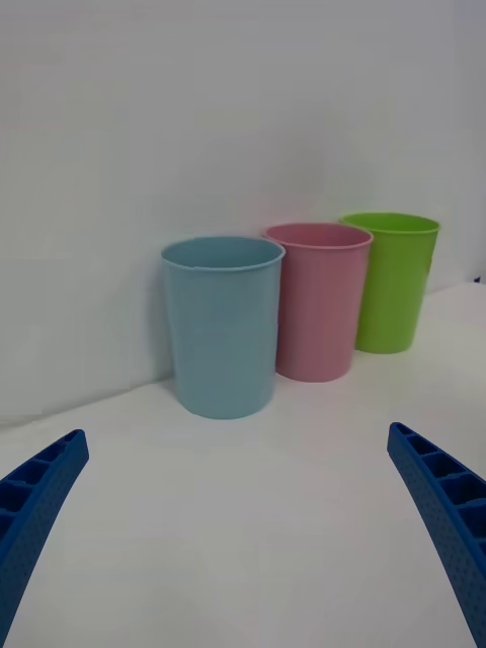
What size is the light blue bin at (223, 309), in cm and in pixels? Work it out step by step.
Actual span ≈ 26.7 cm
Opposite edges: (223, 237), (223, 418)
Span in pixels = 418 - 237 = 181 px
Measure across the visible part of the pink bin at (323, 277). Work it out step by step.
Actual span ≈ 26.7 cm
Opposite edges: (318, 223), (318, 381)
Span in pixels = 381 - 223 = 158 px
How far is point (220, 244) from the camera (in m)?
0.601
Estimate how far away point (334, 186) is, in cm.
69.7
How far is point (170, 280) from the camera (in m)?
0.496
